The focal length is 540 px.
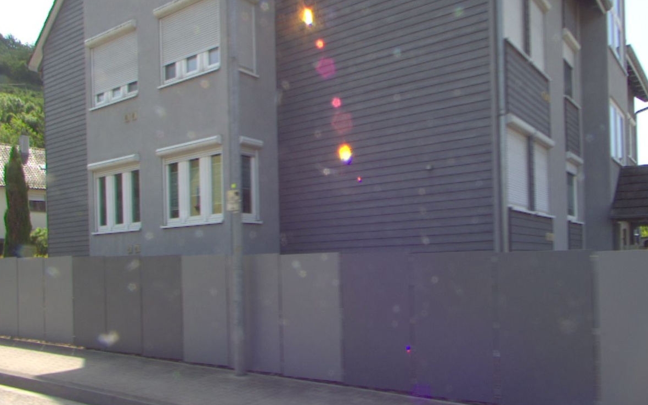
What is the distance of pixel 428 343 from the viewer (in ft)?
17.3

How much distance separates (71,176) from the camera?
15.7 m

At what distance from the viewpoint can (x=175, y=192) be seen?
433 inches

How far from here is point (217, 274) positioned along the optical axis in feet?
23.7

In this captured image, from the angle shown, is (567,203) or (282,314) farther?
(567,203)

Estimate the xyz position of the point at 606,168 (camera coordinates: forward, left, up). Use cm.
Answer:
(1253, -681, 81)

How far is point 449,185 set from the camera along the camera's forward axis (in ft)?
27.6

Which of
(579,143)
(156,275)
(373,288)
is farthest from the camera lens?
(579,143)

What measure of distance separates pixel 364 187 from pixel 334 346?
396 cm

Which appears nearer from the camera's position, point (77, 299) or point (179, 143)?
point (77, 299)

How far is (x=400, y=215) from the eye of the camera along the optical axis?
29.3ft

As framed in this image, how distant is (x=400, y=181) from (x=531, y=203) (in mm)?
2466

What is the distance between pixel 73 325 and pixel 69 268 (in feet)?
2.99

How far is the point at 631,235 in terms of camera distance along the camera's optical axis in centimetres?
1437

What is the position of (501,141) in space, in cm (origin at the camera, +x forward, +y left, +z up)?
(824, -275, 91)

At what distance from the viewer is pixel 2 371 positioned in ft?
24.0

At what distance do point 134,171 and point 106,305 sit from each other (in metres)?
3.90

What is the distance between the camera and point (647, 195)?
39.8 feet

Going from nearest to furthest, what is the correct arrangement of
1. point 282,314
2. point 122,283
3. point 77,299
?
point 282,314, point 122,283, point 77,299

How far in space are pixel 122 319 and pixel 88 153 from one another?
8.05m

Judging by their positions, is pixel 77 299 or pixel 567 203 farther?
pixel 567 203

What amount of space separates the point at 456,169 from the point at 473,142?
473mm

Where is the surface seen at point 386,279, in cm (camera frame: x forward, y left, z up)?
(566, -67, -79)
